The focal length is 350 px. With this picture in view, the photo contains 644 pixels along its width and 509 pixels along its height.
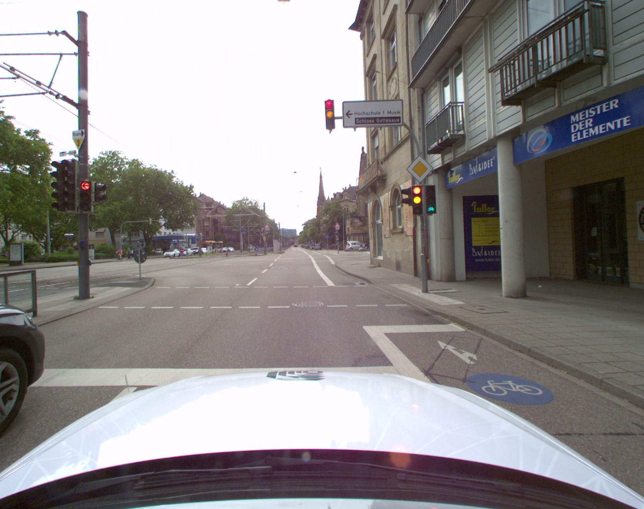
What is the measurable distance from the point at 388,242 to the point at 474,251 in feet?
18.1

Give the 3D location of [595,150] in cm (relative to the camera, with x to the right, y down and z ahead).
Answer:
(793, -304, 1083)

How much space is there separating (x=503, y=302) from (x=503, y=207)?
2328 millimetres

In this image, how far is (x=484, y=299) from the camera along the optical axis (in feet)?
28.4

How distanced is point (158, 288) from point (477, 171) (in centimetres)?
1081

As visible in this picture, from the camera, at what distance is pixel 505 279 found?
8.98 m

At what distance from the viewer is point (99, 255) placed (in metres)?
50.5

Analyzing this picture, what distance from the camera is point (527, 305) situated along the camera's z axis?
772cm

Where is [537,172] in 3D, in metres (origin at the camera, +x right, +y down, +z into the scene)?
(7.50, -2.88, 12.85)

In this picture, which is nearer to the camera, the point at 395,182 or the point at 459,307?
the point at 459,307

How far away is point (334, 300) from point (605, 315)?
526 centimetres

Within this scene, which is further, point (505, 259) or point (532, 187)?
point (532, 187)

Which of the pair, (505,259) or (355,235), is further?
(355,235)

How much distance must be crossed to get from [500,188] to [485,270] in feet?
15.5

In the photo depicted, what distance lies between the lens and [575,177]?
11.6m

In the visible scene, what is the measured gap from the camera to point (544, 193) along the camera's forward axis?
12.8 meters

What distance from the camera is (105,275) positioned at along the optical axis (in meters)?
17.6

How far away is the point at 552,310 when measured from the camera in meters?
7.00

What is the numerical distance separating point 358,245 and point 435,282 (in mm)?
52555

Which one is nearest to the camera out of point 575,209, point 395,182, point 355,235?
point 575,209

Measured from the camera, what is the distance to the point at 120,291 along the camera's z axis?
10.6m

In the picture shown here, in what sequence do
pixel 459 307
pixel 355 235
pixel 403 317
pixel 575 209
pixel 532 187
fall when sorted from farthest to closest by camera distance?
pixel 355 235
pixel 532 187
pixel 575 209
pixel 459 307
pixel 403 317

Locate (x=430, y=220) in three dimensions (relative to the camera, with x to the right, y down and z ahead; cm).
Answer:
(386, -122, 1301)
